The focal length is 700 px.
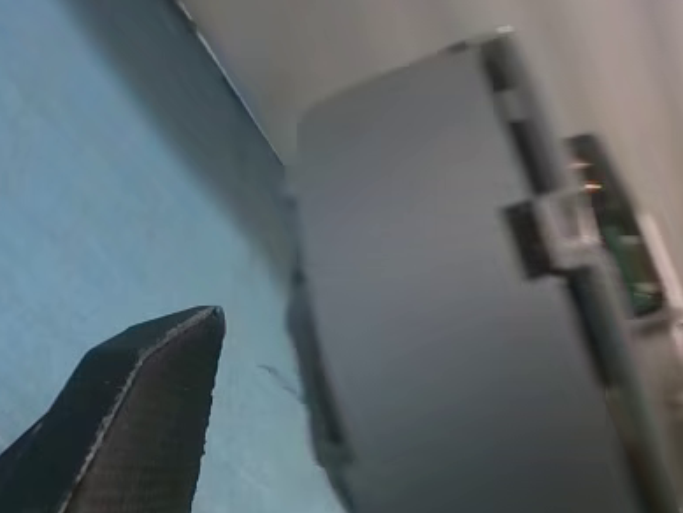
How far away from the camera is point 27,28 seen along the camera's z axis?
349 mm

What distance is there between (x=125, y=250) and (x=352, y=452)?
0.937 ft

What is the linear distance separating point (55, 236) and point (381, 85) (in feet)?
0.746

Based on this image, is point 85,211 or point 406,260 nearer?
point 406,260

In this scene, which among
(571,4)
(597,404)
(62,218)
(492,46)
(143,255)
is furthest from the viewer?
(571,4)

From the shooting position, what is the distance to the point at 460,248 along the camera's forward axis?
7.9 cm

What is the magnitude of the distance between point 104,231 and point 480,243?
0.282 meters

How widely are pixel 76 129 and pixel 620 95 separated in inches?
17.55

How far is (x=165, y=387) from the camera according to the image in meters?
0.084

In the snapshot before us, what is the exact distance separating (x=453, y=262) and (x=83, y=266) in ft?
0.826

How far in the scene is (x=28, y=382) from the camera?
23.2 centimetres

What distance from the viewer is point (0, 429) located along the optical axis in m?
0.211

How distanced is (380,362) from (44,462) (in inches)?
1.38

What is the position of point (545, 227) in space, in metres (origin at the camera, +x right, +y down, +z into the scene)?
(0.023, -0.003, 0.078)

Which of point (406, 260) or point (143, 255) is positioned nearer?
point (406, 260)

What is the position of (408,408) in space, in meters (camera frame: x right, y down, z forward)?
(0.007, 0.017, 0.076)

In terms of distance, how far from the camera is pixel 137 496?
74mm

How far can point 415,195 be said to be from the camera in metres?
0.083

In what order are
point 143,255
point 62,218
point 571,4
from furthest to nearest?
point 571,4 > point 143,255 > point 62,218

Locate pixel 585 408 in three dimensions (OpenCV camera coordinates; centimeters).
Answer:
(2.6, 1.6, 7.2)

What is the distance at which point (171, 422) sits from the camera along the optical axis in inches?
3.34

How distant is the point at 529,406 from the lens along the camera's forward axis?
74mm

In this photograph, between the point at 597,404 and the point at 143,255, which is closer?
the point at 597,404
